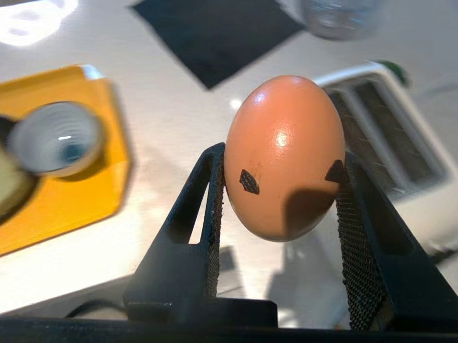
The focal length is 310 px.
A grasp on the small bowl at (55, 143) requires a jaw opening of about 0.12 meters.
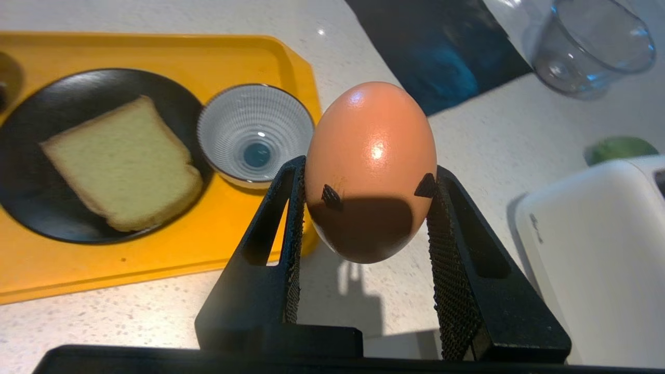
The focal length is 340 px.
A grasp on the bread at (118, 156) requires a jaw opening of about 0.10 meters.
